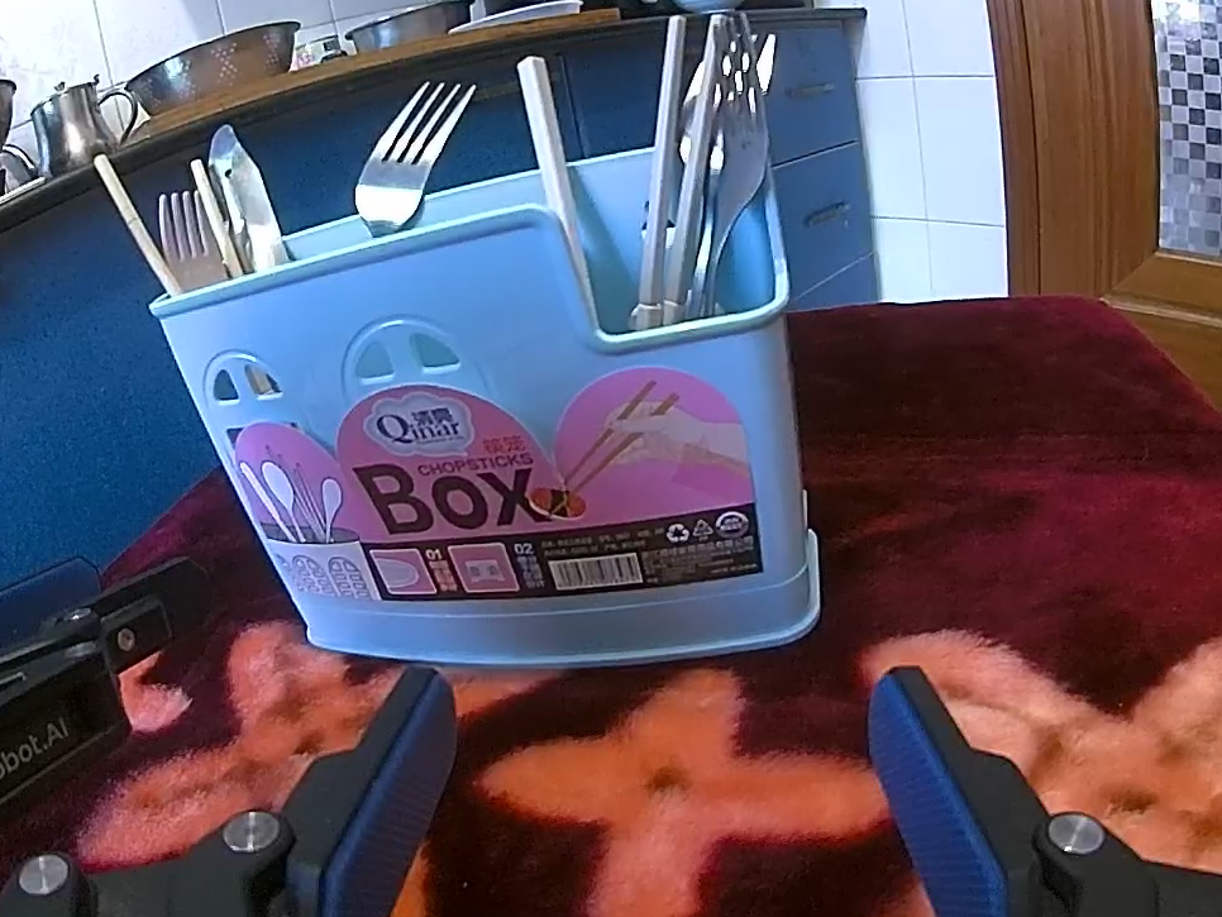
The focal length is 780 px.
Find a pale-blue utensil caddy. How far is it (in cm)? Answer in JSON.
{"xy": [469, 301], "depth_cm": 18.2}
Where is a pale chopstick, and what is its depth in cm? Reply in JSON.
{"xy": [133, 221], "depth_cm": 20.7}
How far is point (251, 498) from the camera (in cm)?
23.4
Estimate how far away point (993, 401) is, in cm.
33.9
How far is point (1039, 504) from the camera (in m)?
0.27
